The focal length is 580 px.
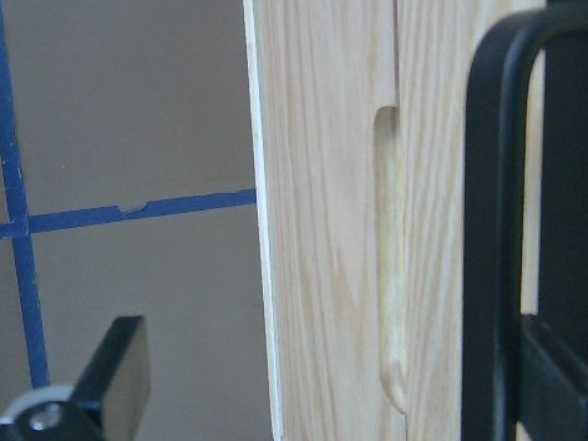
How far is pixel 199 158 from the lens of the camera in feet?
1.135

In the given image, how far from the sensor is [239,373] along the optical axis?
381 mm

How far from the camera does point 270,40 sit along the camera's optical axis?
1.020 feet

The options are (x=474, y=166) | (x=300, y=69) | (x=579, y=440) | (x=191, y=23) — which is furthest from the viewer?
(x=191, y=23)

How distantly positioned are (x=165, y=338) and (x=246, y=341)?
2.07 inches

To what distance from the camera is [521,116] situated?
0.124 m

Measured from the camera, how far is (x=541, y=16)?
12.4 cm

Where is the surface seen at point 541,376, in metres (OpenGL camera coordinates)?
(0.051, -0.032, -0.123)

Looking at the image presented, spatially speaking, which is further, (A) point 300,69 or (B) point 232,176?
(B) point 232,176

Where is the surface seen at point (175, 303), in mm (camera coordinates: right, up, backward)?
(-73, -50, -356)

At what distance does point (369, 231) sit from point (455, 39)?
0.289 feet

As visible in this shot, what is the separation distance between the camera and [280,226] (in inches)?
13.12

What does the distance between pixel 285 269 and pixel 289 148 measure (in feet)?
0.236

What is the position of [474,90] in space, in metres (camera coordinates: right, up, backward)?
(0.040, 0.029, -0.131)

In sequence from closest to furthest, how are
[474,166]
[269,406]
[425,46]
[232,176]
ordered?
[474,166], [425,46], [232,176], [269,406]

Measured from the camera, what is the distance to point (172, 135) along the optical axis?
0.337m

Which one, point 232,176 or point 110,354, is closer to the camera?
point 110,354

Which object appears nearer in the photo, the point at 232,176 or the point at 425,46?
the point at 425,46

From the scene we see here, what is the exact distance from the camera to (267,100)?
328 mm

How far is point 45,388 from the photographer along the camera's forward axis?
335 mm

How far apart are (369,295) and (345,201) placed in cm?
4.2

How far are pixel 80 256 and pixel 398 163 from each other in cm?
19.7

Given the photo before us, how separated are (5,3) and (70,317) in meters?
0.174
